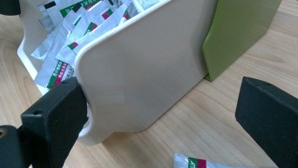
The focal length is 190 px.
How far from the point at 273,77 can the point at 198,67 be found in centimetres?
9.3

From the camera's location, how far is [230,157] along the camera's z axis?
156 millimetres

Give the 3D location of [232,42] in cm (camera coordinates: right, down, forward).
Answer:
(7.7, -3.9, 17.6)

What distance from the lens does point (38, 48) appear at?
0.557 ft

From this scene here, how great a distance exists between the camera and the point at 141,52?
0.304 feet

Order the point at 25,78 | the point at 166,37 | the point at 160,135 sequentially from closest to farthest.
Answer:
1. the point at 166,37
2. the point at 160,135
3. the point at 25,78

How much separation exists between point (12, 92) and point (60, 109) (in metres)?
0.195

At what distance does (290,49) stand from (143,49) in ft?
0.721

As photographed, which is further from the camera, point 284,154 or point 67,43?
point 67,43

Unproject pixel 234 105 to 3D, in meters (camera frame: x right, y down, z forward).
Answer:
(0.082, 0.021, 0.185)

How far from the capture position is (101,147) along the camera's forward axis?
167 millimetres

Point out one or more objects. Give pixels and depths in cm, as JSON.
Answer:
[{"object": "green sleeve", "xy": [246, 16], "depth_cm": 16.6}]

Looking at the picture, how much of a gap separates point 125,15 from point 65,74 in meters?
0.072

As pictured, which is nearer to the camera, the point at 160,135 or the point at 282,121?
the point at 282,121

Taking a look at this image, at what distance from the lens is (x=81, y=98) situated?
82 mm

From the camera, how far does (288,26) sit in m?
0.255

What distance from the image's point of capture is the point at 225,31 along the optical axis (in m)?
0.152

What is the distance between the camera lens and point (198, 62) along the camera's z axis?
0.550ft
